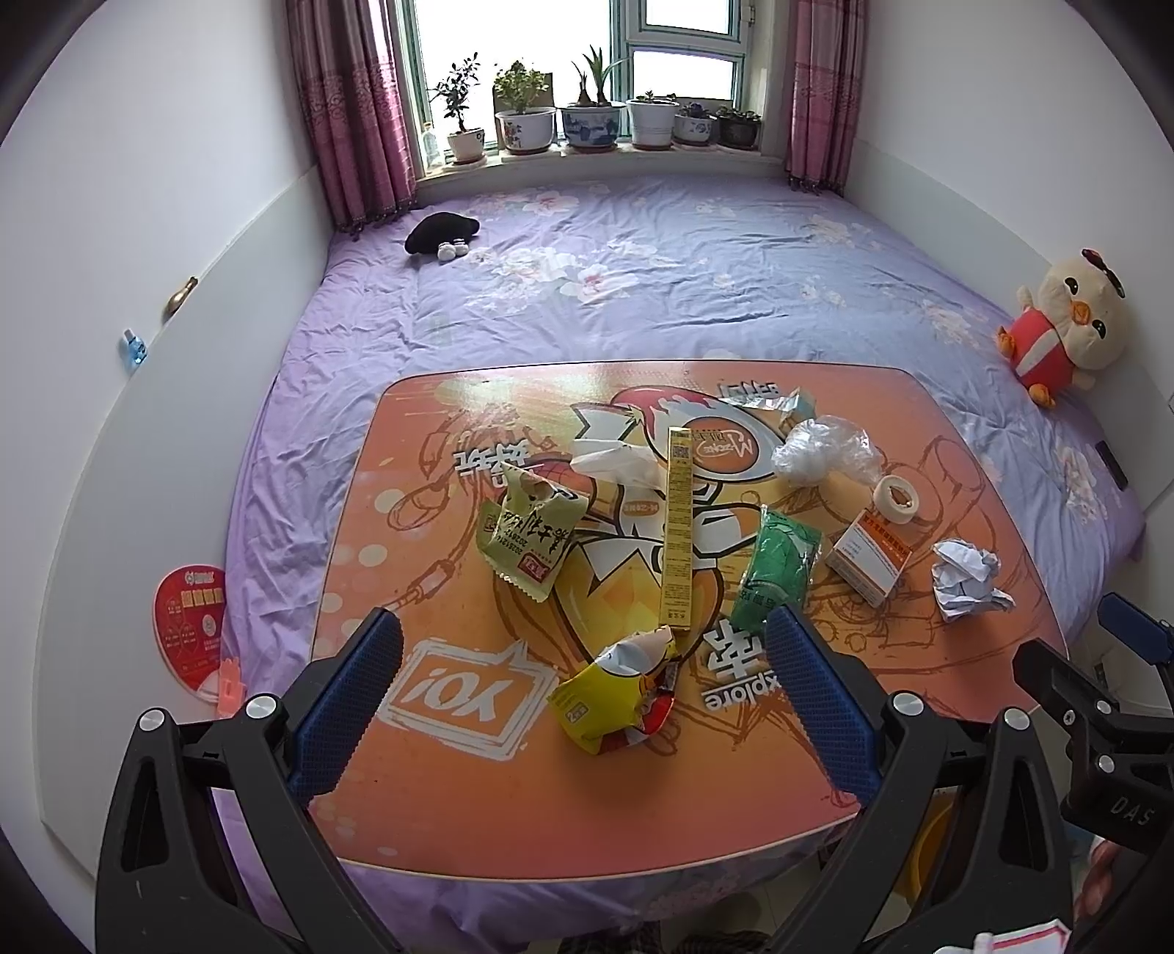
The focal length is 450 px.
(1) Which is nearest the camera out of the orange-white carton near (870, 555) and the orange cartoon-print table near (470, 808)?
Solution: The orange cartoon-print table
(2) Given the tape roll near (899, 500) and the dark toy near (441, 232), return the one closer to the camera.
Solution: The tape roll
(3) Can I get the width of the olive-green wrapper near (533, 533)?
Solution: Approximately 0.053 m
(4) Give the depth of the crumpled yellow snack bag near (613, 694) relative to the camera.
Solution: Approximately 0.187 m
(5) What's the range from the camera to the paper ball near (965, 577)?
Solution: Approximately 0.210 m
